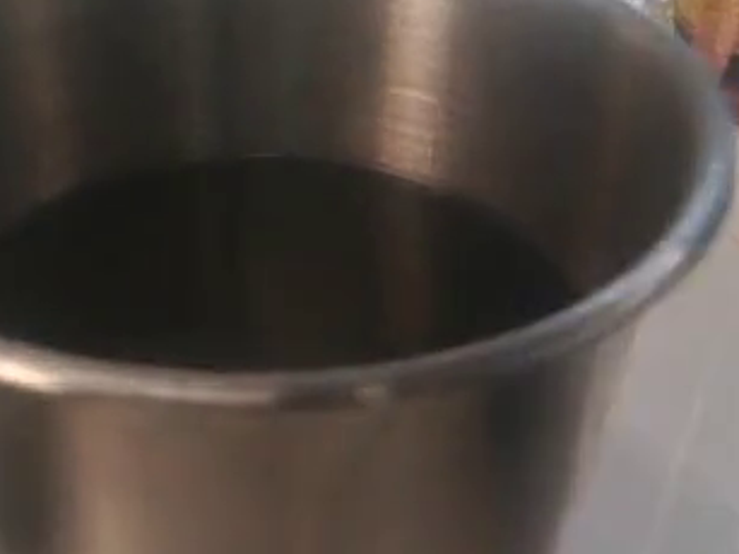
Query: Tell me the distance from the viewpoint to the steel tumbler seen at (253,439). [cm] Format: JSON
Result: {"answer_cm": 7.9}
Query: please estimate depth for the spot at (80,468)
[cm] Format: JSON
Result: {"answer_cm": 8.4}
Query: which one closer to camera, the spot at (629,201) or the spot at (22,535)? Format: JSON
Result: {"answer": "spot at (22,535)"}
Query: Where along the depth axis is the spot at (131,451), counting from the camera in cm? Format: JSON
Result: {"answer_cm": 8.1}
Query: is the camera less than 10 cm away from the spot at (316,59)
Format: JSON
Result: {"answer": false}
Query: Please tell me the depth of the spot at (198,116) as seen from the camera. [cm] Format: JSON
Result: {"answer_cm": 15.2}
